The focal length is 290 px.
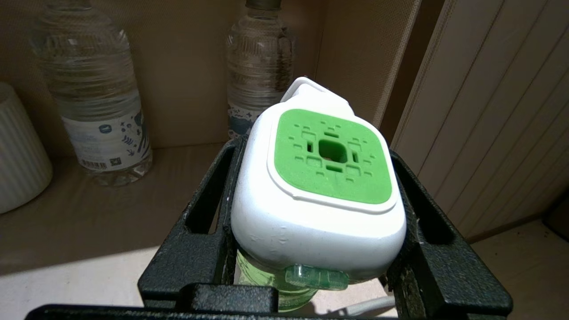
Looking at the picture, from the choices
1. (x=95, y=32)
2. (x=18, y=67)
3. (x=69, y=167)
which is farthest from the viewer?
(x=69, y=167)

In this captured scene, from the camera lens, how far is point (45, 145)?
311mm

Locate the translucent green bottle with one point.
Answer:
[258,272]

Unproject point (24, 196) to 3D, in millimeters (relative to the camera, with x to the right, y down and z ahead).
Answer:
(-244, 32, 266)

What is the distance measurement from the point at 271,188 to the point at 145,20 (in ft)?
0.904

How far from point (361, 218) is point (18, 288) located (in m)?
0.278

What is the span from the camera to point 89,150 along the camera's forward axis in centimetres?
26.5

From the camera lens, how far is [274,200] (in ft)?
0.228

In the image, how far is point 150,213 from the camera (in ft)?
0.935

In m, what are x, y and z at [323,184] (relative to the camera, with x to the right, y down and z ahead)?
(0.010, 0.006, 0.073)

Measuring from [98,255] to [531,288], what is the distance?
54.52 inches

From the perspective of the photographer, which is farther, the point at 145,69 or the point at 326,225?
the point at 145,69

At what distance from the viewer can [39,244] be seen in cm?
24.7

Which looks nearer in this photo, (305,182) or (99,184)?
(305,182)

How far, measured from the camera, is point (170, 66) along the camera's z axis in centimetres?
29.9

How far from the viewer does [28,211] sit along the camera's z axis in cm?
27.4

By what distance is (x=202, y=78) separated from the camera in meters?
0.318
